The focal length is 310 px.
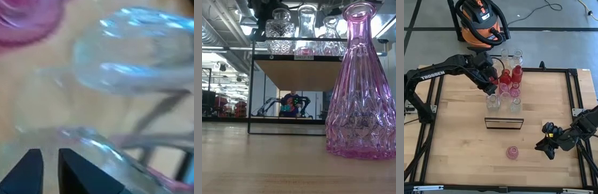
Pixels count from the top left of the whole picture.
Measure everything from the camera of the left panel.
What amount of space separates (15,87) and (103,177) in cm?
13.1

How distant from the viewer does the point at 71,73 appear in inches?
9.19

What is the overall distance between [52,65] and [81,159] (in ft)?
0.443

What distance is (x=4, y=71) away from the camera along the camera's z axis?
0.193 m

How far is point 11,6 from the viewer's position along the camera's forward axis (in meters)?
0.117

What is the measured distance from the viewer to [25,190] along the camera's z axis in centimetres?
7.0

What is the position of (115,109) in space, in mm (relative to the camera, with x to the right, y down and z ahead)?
(14, 11, 269)

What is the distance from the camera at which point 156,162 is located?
0.561 m

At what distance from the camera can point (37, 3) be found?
0.125 metres

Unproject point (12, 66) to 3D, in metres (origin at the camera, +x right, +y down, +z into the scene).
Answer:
(-0.056, -0.021, 0.197)

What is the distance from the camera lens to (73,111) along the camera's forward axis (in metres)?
0.235

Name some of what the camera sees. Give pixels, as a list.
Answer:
- clear vase (120, 175)

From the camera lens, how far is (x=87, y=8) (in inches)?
17.70
